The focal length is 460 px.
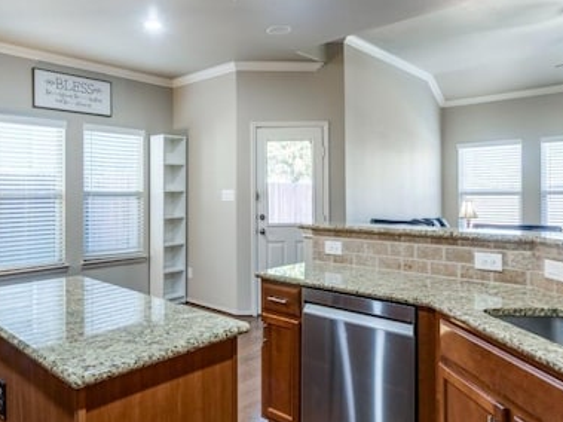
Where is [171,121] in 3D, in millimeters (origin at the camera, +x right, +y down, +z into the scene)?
(-1402, -1141, 5578)

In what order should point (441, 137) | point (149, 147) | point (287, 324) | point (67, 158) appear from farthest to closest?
point (441, 137), point (149, 147), point (67, 158), point (287, 324)

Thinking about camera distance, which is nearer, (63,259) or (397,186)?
(63,259)

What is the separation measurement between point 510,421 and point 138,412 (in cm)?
120

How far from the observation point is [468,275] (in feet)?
8.31

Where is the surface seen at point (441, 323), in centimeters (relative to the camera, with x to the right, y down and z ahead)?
(65, 46, 207)

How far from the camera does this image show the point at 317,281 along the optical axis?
8.08 feet

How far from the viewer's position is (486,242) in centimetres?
249

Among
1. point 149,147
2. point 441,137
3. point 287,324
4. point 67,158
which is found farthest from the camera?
point 441,137

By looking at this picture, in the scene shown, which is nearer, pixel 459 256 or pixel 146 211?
pixel 459 256

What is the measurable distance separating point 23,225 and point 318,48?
11.5 feet

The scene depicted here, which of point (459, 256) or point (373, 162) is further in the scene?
point (373, 162)

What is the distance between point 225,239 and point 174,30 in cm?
234

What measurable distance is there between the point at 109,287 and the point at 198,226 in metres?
3.41

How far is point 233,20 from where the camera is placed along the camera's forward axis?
3675 millimetres

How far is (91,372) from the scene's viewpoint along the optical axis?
1.07 meters

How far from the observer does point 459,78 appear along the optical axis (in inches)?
267

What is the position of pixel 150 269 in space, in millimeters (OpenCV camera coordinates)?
(-1594, 706, 5372)

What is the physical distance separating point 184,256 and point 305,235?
8.92 feet

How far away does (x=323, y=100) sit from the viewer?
199 inches

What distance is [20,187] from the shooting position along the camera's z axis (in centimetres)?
407

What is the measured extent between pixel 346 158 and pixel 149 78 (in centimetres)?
250

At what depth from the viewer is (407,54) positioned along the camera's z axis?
19.0ft
